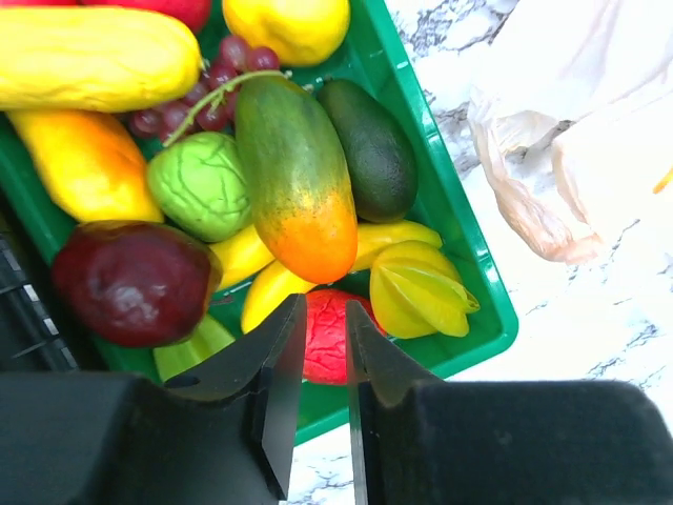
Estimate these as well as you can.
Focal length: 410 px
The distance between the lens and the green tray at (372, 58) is 25.7 centimetres.
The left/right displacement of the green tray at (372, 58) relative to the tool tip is 2.7 centimetres to the right.
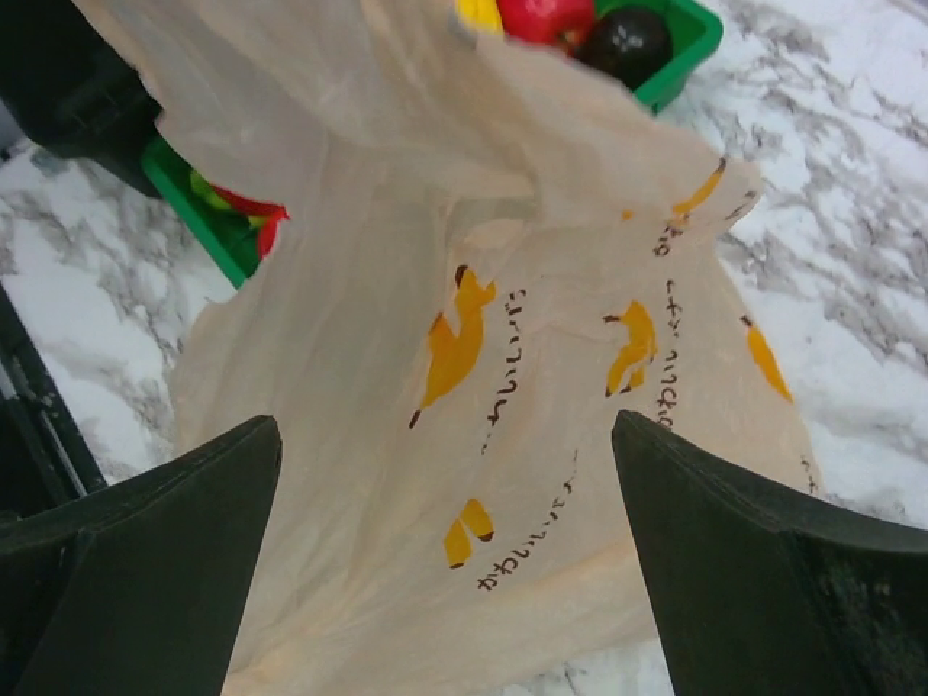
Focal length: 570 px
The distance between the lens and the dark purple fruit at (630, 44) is 39.4 centimetres.
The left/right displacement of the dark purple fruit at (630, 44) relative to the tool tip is 12.2 centimetres to the right.
